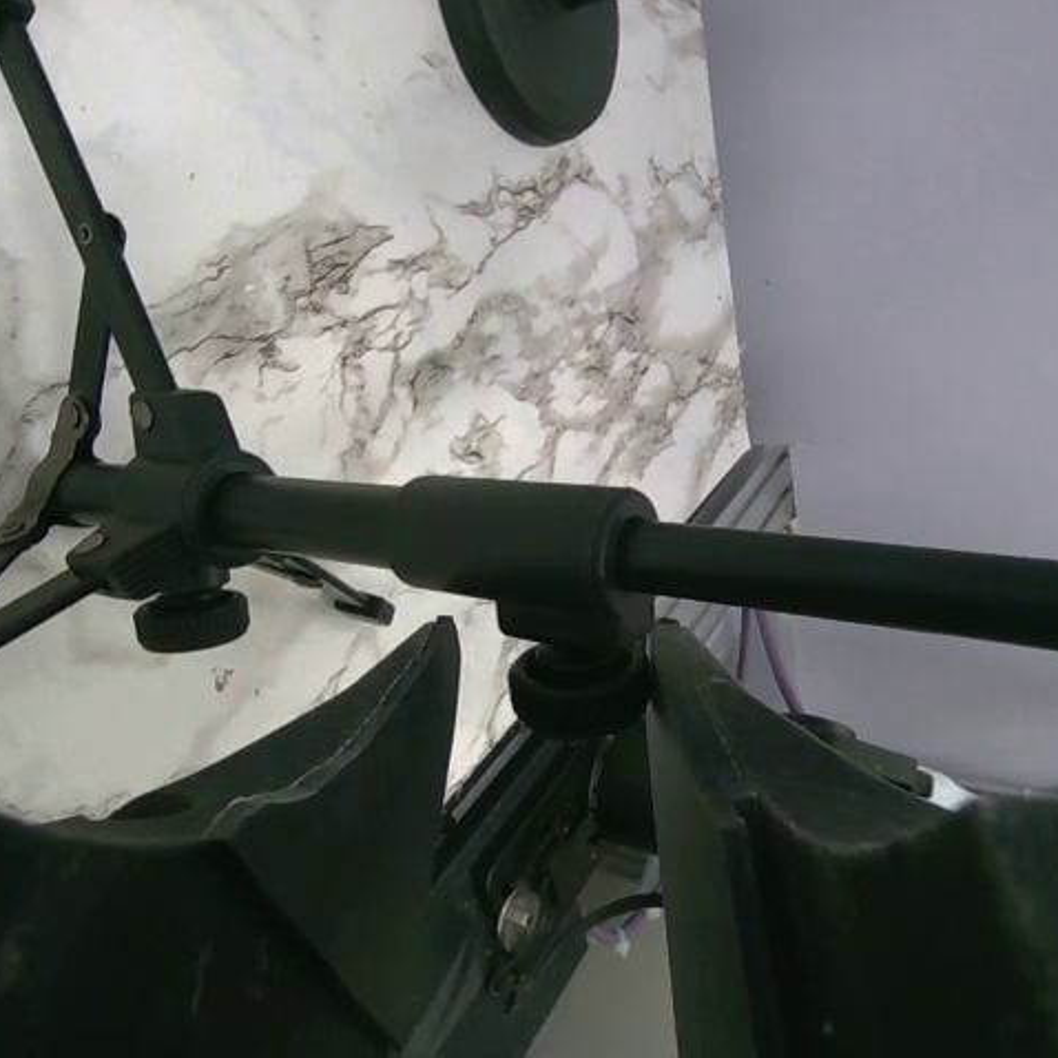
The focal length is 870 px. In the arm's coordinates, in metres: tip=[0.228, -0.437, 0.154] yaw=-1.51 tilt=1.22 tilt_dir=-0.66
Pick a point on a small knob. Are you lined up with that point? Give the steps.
Small knob: pixel (213, 616)
Spot straight below the gripper: (96, 588)
Offset right in the image ≈ -0.012 m (measured in the arm's xy plane; from this camera angle, the point appears right of the landing spot)
Offset up in the image ≈ 0.001 m
Image right, in the arm's axes = (cos(yaw), sin(yaw)) = (cos(-1.51), sin(-1.51)) = (0.061, -0.998)
Image up, in the arm's axes = (-sin(yaw), cos(yaw)) = (0.998, 0.061)
Move = offset right × image right + offset up × image up = -0.012 × (0.061, -0.998) + 0.001 × (0.998, 0.061) = (0.000, 0.012) m
New position = tip + move = (0.228, -0.437) + (0.000, 0.012) = (0.228, -0.425) m
Distance to move = √(0.000² + 0.012²) = 0.012 m
Lined up (within 0.02 m)? 0.012 < 0.02, so yes
